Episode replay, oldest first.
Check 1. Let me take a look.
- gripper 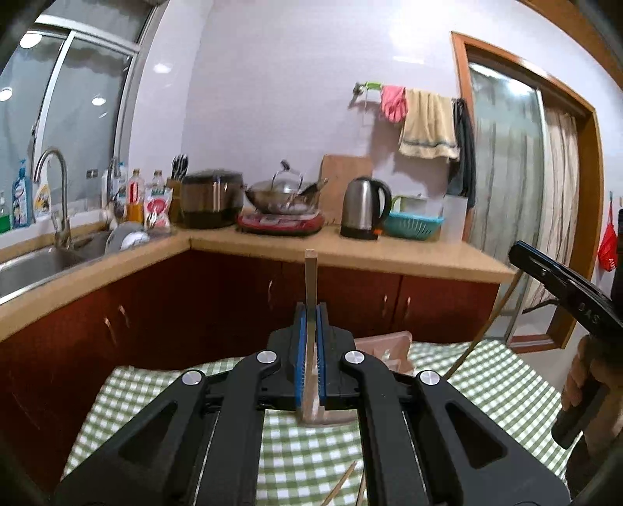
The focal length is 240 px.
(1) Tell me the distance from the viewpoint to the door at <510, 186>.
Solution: 117.1 cm
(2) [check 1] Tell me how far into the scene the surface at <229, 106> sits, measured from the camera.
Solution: 118.4 cm
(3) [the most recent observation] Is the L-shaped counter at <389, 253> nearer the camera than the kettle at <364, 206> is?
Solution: yes
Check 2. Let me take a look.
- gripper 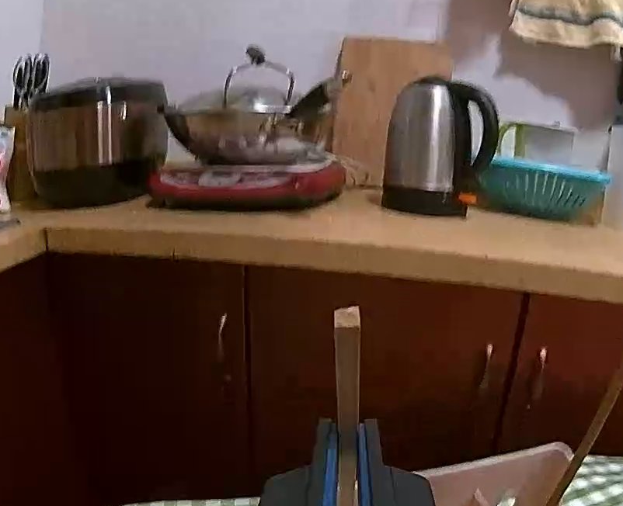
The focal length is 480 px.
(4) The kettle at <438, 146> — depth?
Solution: 73.2 cm
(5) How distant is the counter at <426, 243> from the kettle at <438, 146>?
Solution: 22.6 cm
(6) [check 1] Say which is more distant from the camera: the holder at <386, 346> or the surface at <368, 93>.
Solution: the surface at <368, 93>
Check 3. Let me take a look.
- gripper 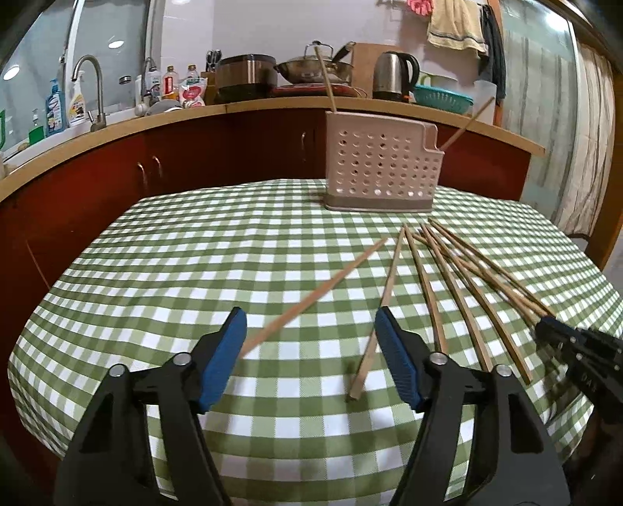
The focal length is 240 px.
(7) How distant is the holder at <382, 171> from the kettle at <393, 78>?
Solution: 66.6 cm
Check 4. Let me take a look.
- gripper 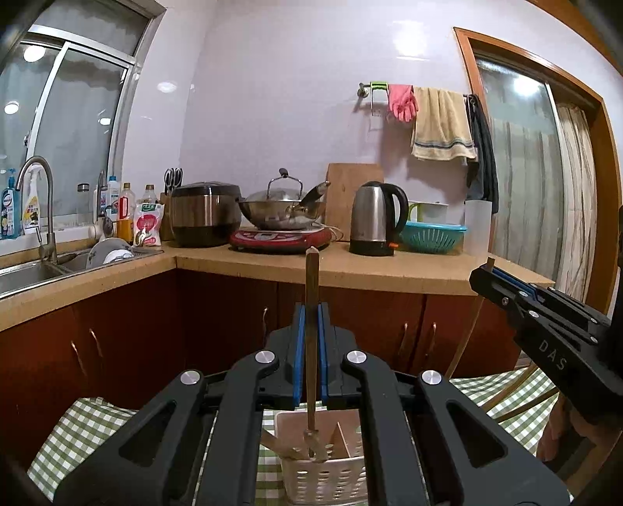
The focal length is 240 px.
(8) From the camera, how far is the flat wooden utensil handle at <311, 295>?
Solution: 10.7 cm
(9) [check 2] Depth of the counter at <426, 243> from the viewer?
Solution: 58.3 cm
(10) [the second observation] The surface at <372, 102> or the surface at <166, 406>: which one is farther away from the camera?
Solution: the surface at <372, 102>
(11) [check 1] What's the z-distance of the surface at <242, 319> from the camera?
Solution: 81.8 cm
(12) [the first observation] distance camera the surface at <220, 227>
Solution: 92.0 cm
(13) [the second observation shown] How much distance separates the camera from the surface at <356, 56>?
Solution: 103.4 cm
